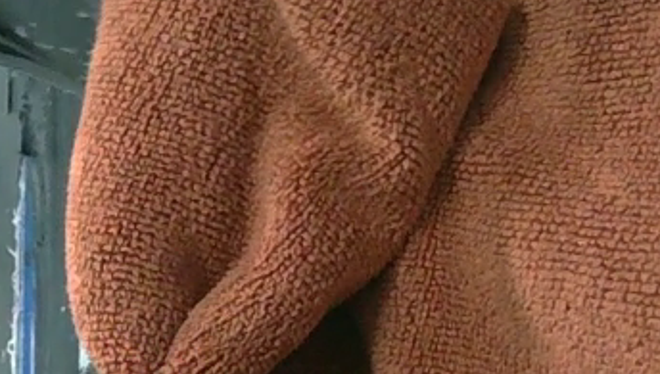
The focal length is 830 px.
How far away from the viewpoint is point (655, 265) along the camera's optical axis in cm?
11.0

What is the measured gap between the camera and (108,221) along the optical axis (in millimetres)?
116

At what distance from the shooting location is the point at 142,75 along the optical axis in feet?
0.391

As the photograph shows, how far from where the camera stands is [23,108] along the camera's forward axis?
0.354m

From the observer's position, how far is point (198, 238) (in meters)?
0.119

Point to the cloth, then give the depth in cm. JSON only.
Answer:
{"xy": [634, 190], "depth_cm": 11.4}

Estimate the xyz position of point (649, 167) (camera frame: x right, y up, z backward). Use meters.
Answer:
(0.040, 0.002, -0.113)

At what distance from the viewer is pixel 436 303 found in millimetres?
136

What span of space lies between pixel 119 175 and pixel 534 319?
0.206 ft

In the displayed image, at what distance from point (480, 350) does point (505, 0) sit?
0.053 metres

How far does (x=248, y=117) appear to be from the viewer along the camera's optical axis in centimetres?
12.3

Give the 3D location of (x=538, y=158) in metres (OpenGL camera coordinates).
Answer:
(0.029, 0.004, -0.126)

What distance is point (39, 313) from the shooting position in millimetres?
330

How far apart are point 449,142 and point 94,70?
0.055 meters

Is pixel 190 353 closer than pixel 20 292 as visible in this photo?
Yes

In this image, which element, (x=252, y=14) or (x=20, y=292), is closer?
(x=252, y=14)

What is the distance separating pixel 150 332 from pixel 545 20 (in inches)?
2.95
